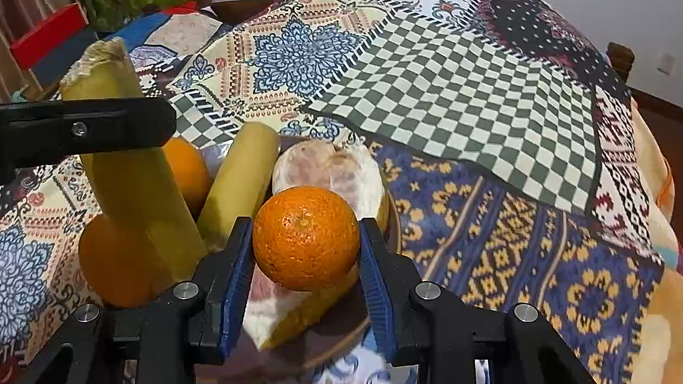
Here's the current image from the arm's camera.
Query: Which is farther from the spot the photo was taken from, the tangerine at x=305, y=229 or the brown plate?
Result: brown plate
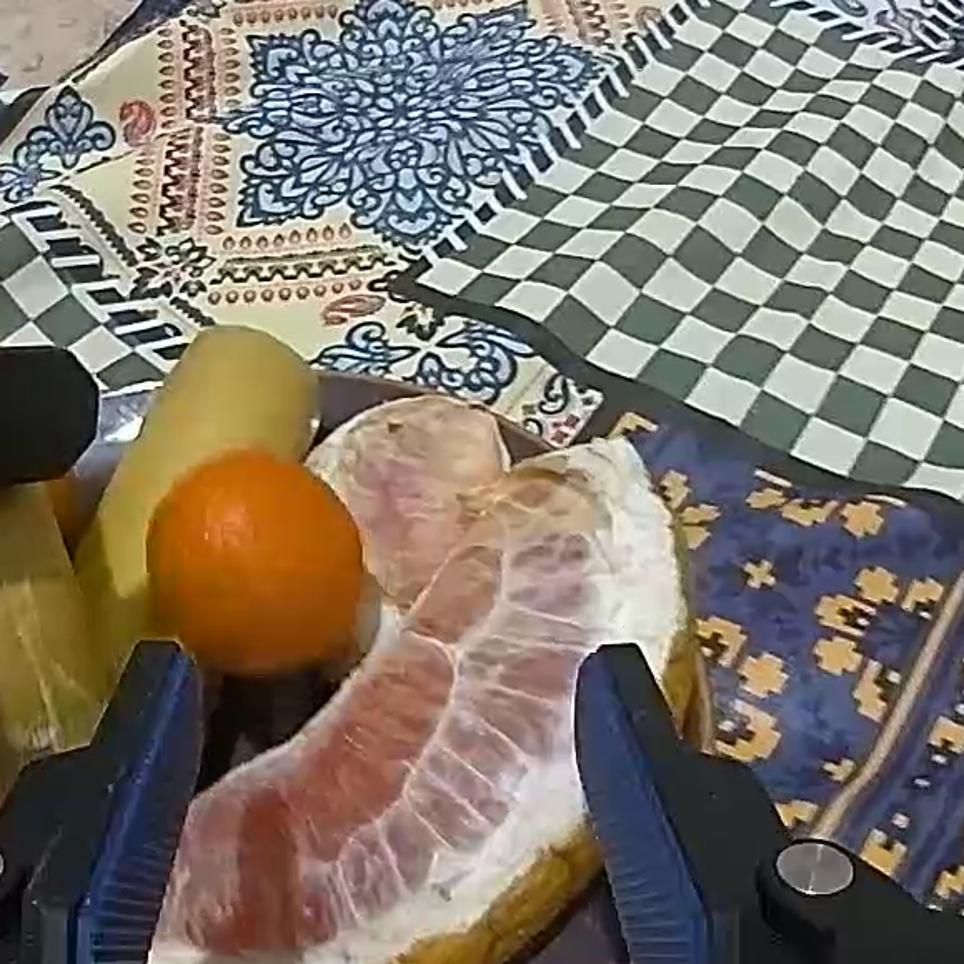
Query: Which is farther from the spot the photo was taken from, the tangerine at x=257, y=550 or the pomelo wedge at x=387, y=858?
Result: tangerine
